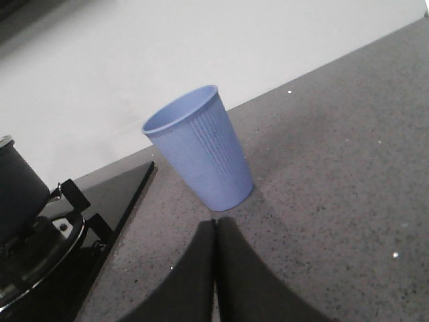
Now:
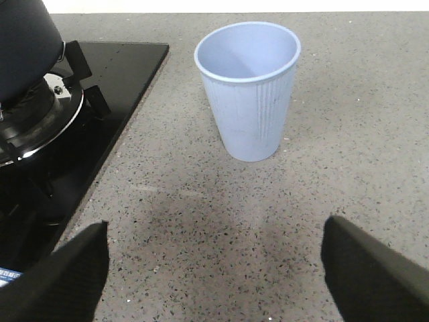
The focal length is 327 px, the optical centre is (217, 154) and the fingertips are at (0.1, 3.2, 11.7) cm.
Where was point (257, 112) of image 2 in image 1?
[204, 148]
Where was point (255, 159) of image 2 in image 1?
[234, 203]
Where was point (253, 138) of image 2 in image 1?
[217, 178]
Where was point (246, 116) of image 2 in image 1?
[197, 156]
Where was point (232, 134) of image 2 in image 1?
[198, 183]
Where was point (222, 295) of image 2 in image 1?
out of view
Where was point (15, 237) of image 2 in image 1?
out of view
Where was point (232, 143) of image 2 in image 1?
[205, 195]
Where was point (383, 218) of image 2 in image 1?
[362, 196]
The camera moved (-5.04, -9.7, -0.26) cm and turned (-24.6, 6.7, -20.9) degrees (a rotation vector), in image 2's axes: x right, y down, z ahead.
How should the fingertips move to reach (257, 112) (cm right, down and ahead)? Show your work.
Match in image 1: (204, 148)
Lens distortion: small
With the camera's turn undone = (204, 148) rotated by (24.6, -6.7, 20.9) degrees = (193, -13)
Parallax in y = -13 − 112 = -125 px
Pixels from centre = -13 − 154 = -167 px
Depth = (focal length × move down − pixels from centre × move ahead) / parallax = (327 × (-9.7) − (-167) × (-0.26)) / (-125) = (-3171.9 − 43.42) / (-125) = -3215.32 / (-125) = 25.7 cm
Right of the camera = (x − centre x) × depth / focal length = (257 − 217) × 25.7 / 327 = 3.1 cm
Down from the camera = (y − centre y) × depth / focal length = (112 − 154) × 25.7 / 327 = -3.3 cm
Offset = (right, down, depth) − fingertips = (3.1, -3.3, 25.7) − (0.1, 3.2, 11.7) = (3.0, -6.5, 14.0) cm
Is that point where the fingertips would close? no
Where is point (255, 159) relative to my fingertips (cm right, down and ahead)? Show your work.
Match in image 1: (234, 203)
Lens distortion: small
With the camera's turn undone = (234, 203) rotated by (24.6, -6.7, 20.9) degrees = (203, 59)
Parallax in y = 59 − 159 = -100 px
Pixels from centre = 59 − 154 = -95 px
Depth = (focal length × move down − pixels from centre × move ahead) / parallax = (327 × (-9.7) − (-95) × (-0.26)) / (-100) = (-3171.9 − 24.7) / (-100) = -3196.6 / (-100) = 32.0 cm
Right of the camera = (x − centre x) × depth / focal length = (255 − 217) × 32.0 / 327 = 3.7 cm
Down from the camera = (y − centre y) × depth / focal length = (159 − 154) × 32.0 / 327 = 0.5 cm
Offset = (right, down, depth) − fingertips = (3.7, 0.5, 32.0) − (0.1, 3.2, 11.7) = (3.6, -2.7, 20.3) cm
Is that point where the fingertips would close? no
